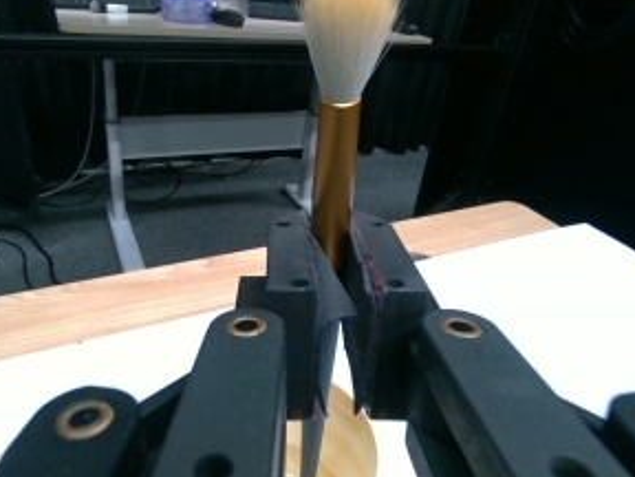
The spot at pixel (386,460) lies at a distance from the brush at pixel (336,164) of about 26.5 cm.
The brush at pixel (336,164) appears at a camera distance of 9.4 cm.
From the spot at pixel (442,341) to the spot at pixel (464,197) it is 158.1 cm.
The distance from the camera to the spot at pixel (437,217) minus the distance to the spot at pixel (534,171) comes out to -77.7 cm.
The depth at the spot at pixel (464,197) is 157.9 cm.
